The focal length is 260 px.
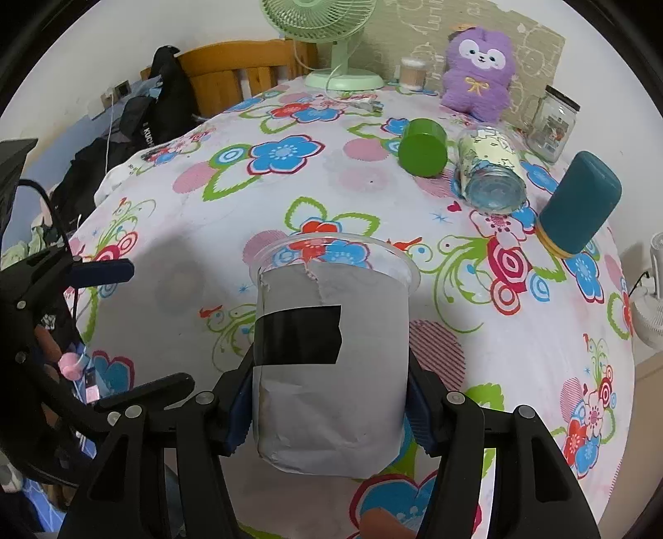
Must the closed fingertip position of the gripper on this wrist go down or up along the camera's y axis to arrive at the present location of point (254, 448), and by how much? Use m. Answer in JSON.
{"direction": "down", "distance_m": 0.055}

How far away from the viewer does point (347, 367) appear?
0.075 metres

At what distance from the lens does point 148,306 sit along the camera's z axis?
161mm

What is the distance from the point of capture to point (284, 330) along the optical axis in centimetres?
8.2

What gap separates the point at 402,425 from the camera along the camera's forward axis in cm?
8.5

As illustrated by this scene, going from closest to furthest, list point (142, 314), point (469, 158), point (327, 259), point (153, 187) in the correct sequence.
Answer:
point (327, 259) → point (142, 314) → point (469, 158) → point (153, 187)

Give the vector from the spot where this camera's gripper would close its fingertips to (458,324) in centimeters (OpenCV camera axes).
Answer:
(8.4, -1.0, 2.3)

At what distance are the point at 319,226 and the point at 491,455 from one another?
0.205 metres

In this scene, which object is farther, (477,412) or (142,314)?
(142,314)

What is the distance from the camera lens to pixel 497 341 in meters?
0.144

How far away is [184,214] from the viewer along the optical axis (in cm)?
21.2

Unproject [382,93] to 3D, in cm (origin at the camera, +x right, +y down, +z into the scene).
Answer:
(10.3, -37.3, 39.1)

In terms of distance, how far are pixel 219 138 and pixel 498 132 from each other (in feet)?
1.133

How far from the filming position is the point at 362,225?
0.197 meters

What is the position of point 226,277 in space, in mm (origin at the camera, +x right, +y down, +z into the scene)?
(-75, -4, 174)

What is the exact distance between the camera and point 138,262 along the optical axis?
0.184 meters

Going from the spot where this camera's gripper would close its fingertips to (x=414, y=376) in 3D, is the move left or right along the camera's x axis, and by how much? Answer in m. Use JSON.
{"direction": "right", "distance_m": 0.031}

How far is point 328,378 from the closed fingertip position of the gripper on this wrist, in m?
0.057

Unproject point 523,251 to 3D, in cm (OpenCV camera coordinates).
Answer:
(17.8, -3.0, 18.4)

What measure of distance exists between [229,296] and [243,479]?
0.392 ft

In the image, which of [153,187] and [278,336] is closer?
[278,336]

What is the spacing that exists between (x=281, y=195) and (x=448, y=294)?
0.535ft

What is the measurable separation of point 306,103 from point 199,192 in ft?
0.835

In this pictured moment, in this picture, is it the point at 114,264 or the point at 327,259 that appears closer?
the point at 327,259

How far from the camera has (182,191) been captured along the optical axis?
232 millimetres

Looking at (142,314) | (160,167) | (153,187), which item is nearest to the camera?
(142,314)

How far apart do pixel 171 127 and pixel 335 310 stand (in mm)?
981
